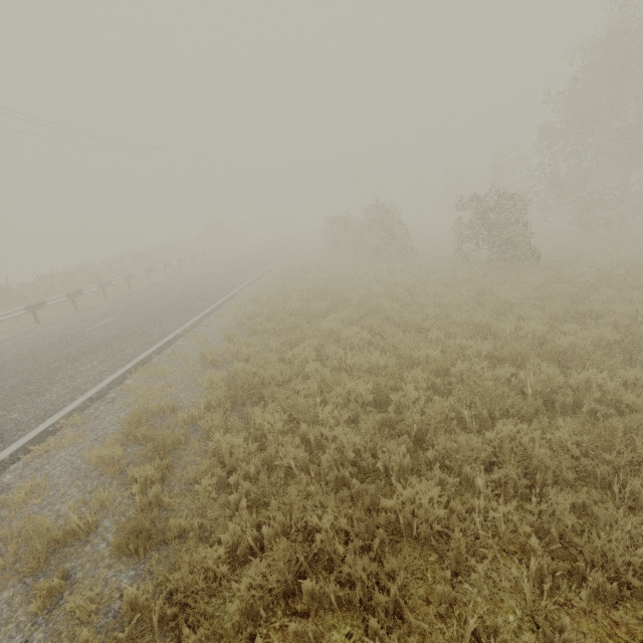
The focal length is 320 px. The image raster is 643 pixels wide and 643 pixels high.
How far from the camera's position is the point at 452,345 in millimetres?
7043

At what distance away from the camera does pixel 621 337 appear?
718 centimetres

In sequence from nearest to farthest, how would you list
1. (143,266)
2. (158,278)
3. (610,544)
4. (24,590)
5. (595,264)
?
1. (610,544)
2. (24,590)
3. (595,264)
4. (158,278)
5. (143,266)

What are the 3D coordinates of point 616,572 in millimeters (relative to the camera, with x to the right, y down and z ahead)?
(2705, 2299, 2949)

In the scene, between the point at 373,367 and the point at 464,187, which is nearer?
the point at 373,367

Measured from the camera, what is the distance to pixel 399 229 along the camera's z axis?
60.1ft

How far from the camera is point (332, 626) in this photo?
2979 mm

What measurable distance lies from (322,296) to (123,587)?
1087 centimetres

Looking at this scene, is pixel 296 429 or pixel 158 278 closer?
pixel 296 429

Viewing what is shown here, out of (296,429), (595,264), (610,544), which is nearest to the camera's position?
(610,544)

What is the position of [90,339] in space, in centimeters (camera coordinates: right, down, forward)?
(-746, 57, 1041)

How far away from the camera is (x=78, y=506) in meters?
4.36

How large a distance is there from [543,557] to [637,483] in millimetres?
1498

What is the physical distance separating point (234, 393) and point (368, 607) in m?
4.08

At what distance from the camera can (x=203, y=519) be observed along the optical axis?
4102 mm

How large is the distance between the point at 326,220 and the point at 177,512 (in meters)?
26.6

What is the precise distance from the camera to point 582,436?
14.4 ft

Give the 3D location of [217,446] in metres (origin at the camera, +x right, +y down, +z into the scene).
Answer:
(-1.60, 1.92, 4.95)

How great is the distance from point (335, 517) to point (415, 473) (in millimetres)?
1420

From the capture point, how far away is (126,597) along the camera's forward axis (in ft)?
9.84

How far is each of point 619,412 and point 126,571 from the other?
284 inches
